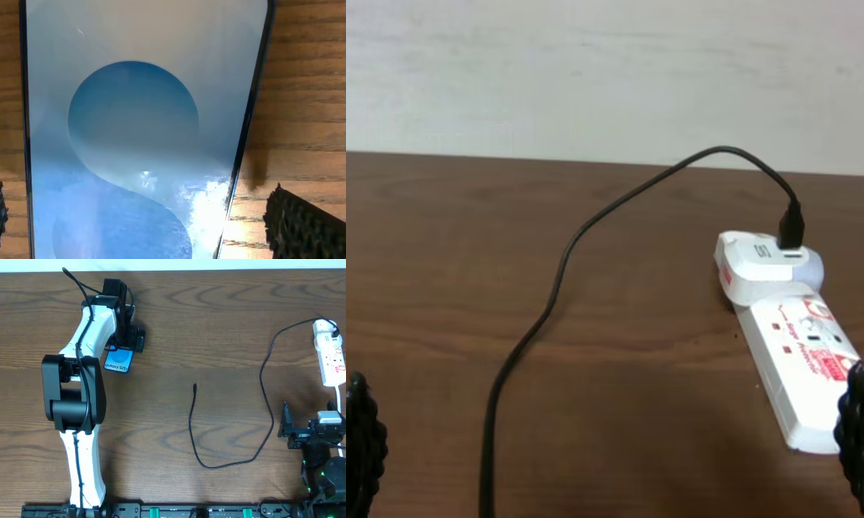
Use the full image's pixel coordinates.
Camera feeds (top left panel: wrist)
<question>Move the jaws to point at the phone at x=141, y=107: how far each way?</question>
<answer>right by 0.2 centimetres, up by 3.3 centimetres</answer>
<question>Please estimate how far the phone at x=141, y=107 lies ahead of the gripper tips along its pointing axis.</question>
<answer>about 0.9 centimetres</answer>
